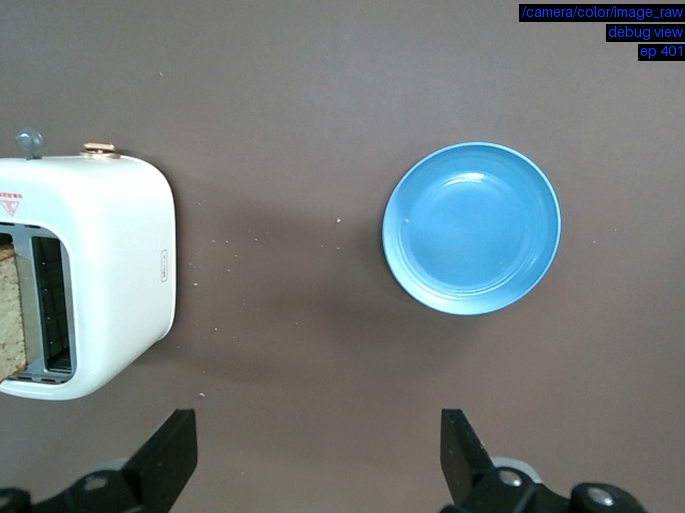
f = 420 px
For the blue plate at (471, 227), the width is 19.8 cm.
